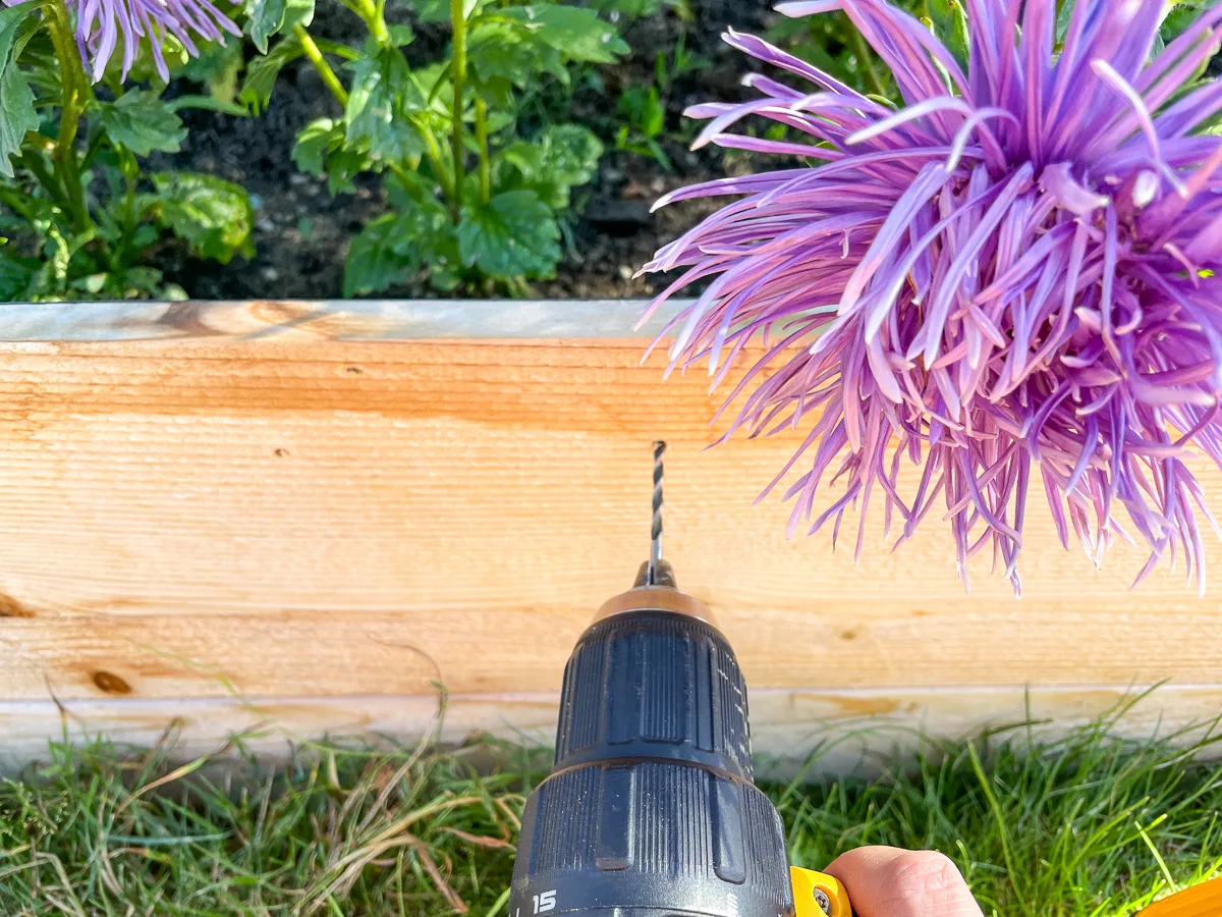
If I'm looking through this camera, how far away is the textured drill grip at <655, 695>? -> 35.6 centimeters
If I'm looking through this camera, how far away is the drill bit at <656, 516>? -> 42.7 centimeters
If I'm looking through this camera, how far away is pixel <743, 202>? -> 29.8 centimeters
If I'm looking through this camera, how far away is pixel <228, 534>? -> 46.9 centimeters
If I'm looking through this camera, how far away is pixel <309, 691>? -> 54.9 centimeters
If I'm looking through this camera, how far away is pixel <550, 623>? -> 51.3 centimeters
